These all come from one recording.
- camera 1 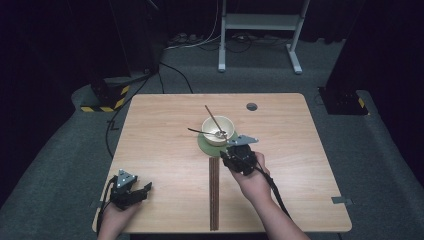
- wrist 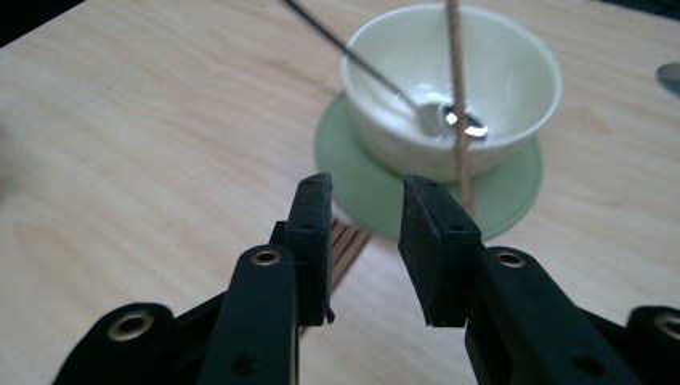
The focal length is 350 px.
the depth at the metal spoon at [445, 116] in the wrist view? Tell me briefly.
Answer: The depth is 0.227 m.
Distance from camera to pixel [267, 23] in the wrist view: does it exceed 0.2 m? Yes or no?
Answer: Yes.
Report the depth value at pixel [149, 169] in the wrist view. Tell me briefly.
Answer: Roughly 0.250 m from the viewpoint.
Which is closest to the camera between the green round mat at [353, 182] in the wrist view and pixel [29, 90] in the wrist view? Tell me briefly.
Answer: The green round mat at [353, 182] in the wrist view is closest.
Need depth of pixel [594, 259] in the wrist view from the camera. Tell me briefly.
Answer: 0.207 m or so.
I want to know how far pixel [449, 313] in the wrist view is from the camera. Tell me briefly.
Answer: The depth is 0.076 m.
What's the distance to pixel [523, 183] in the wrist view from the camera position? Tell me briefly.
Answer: Pixel [523, 183] in the wrist view sits about 0.232 m away.
